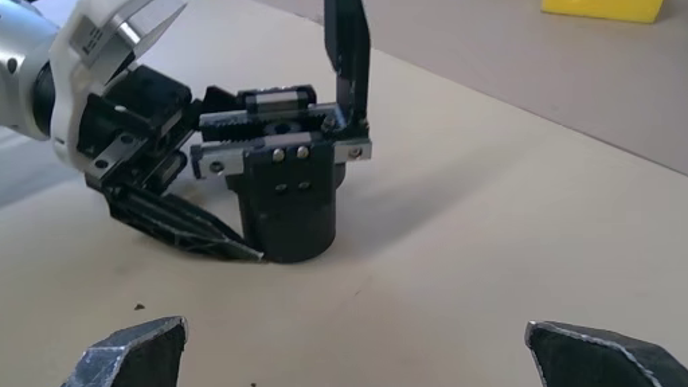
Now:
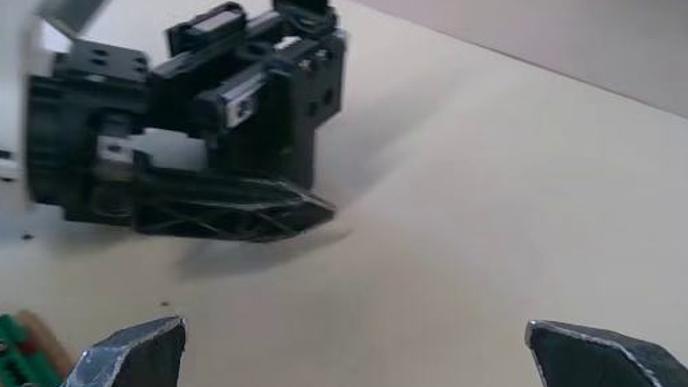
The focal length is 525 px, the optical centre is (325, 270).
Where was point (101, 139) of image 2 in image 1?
moved
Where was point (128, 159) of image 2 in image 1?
moved
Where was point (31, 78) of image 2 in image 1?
moved
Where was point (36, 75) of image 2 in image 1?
moved
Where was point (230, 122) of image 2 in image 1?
moved
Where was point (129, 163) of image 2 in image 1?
moved
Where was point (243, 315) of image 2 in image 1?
out of view
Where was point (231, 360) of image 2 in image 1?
out of view
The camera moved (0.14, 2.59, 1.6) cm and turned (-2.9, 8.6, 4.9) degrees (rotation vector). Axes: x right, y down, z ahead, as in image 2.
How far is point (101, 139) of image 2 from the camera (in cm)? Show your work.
Same point in image 1: it moved, so can't triangulate
Estimated depth ≈ 17.1 cm
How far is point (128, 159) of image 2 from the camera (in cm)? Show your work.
Same point in image 1: it moved, so can't triangulate
Estimated depth ≈ 17.1 cm
